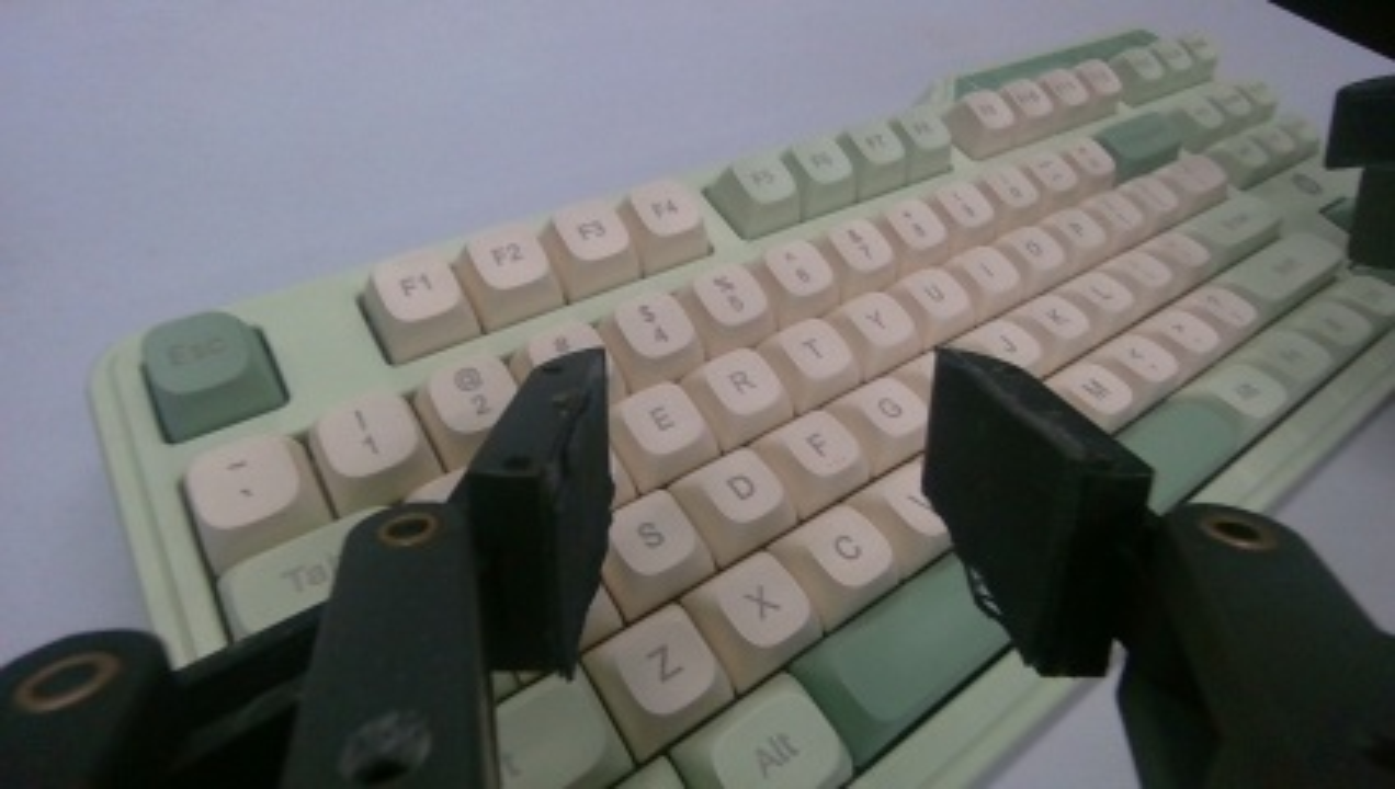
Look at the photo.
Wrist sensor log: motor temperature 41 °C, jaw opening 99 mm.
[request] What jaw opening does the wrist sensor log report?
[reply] The log reports a jaw opening of 99 mm.
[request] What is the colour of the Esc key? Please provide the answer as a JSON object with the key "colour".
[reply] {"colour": "green"}
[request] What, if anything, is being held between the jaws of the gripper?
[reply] The gripper is not holding anything between its open jaws.
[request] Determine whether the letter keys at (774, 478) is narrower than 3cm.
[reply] yes
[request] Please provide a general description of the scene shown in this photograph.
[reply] A computer keyboard with cream and green keys in a pale green case rests on a plain, light surface. The two dark jaws of a gripper are open in the foreground, in front of the keyboard. The view is angled, so the keyboard recedes towards the upper right.
